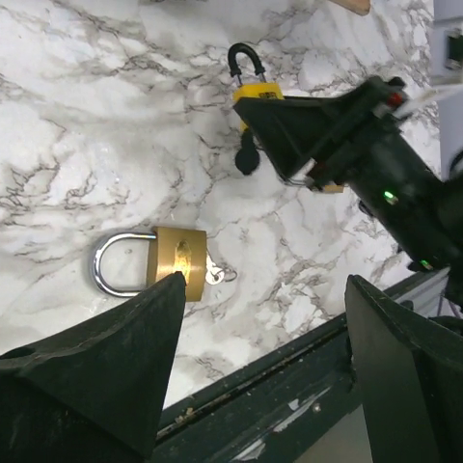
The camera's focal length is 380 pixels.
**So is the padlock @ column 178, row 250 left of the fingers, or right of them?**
That's left.

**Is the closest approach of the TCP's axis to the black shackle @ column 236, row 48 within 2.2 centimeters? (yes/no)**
No

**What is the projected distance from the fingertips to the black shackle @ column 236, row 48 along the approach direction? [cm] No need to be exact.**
About 27 centimeters along the axis.

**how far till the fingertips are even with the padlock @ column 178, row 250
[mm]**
122 millimeters.

